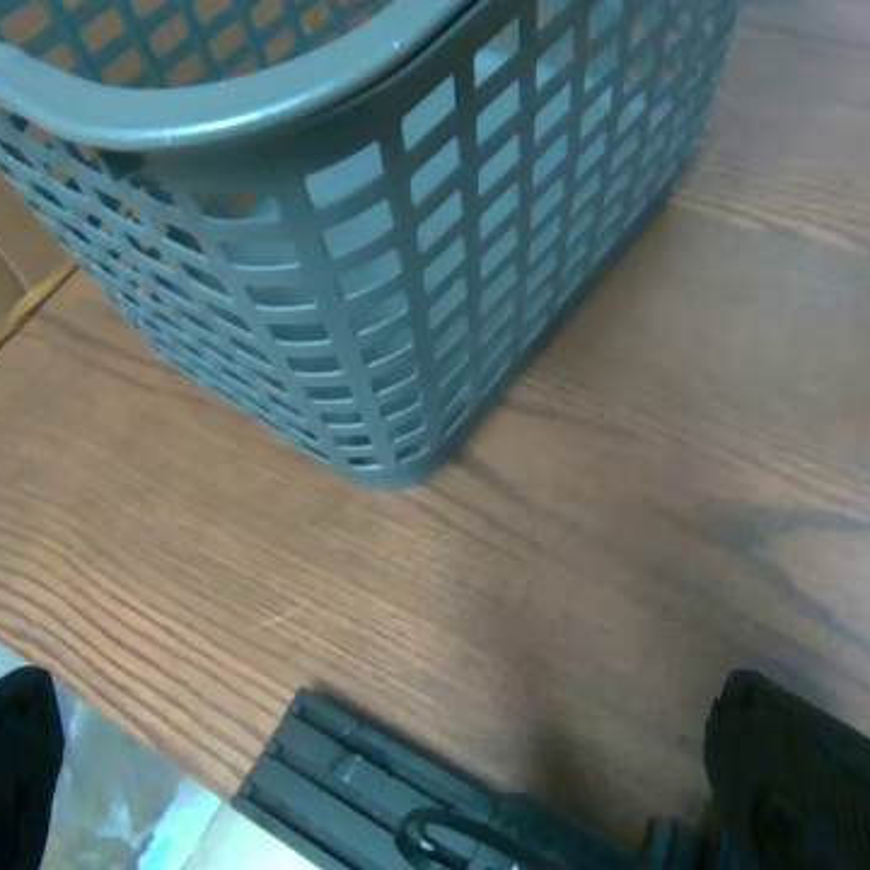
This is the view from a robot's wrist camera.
What's the left/right, up/down, in/out move that gets the jaws onto the basket at (341, 180)?
0.4 inches to the left, 1.5 inches up, 6.8 inches forward
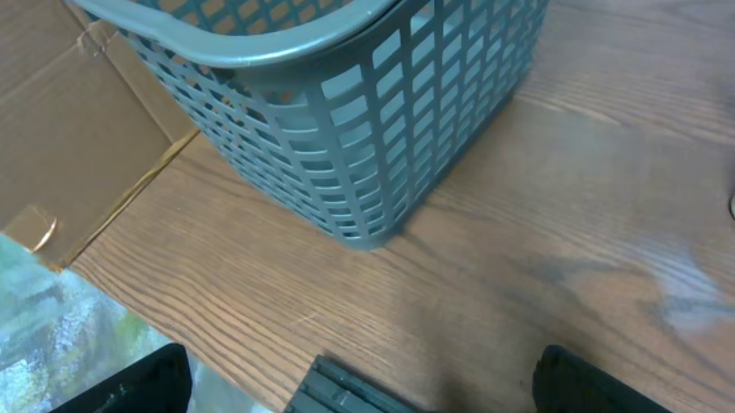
What's the left/right, up/down, in/out move that gets the jaws onto the basket at (339, 85)?
0.4 inches to the left, 1.4 inches up, 6.8 inches forward
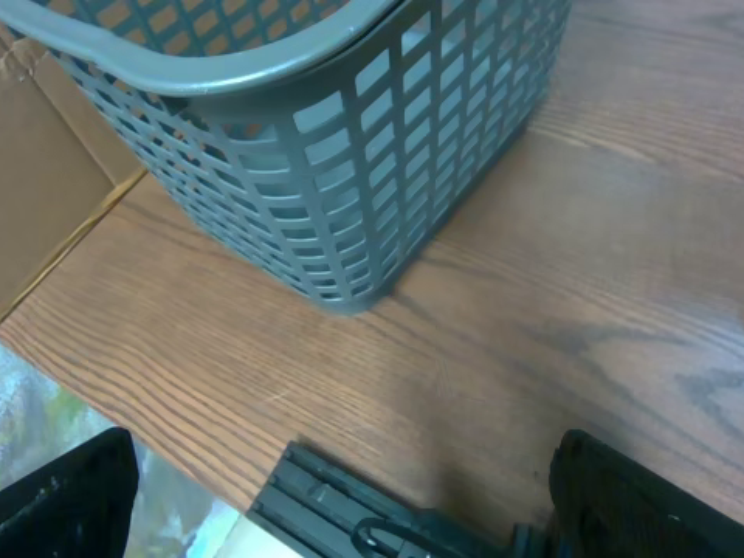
What's the left/right, up/down, in/out move that gets the jaws onto the basket at (316, 117)?
0.4 inches to the left, 1.4 inches up, 6.8 inches forward
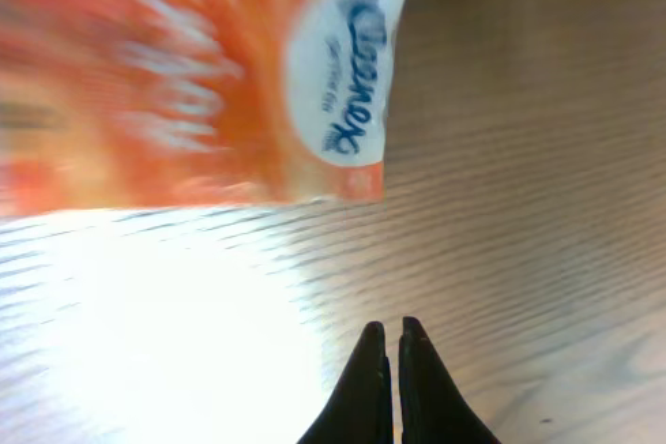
What's the left/right, up/down, in/out move that gets the jaws onto the packet at (149, 71)?
2.0 inches to the left, 2.2 inches up, 1.1 inches forward
